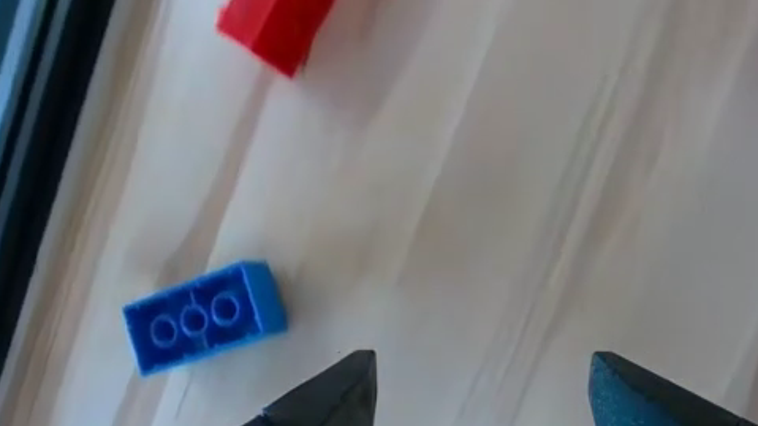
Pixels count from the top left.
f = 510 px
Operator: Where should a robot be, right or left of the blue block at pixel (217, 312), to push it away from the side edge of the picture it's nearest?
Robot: left
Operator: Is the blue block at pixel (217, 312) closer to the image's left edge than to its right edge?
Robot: yes
